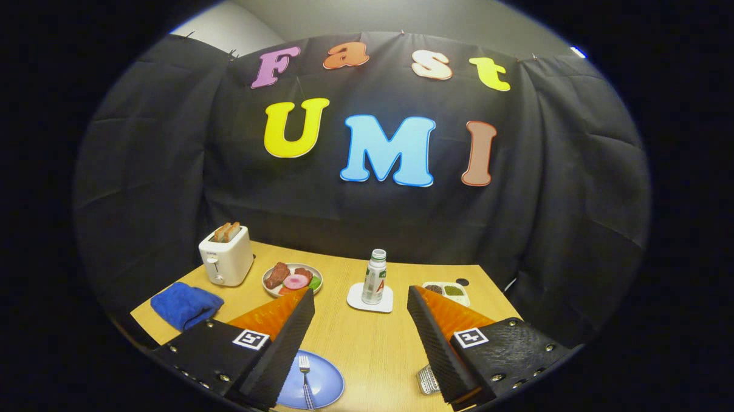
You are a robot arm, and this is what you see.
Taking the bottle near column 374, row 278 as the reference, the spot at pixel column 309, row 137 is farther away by 0.25m.
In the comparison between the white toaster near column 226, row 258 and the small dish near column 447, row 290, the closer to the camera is the white toaster.
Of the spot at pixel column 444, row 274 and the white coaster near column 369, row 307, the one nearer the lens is the white coaster near column 369, row 307.
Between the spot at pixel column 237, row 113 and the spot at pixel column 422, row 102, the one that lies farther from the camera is the spot at pixel column 237, row 113.
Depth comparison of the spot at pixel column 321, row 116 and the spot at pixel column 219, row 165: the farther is the spot at pixel column 219, row 165.
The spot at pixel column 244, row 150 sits 0.79m from the camera.
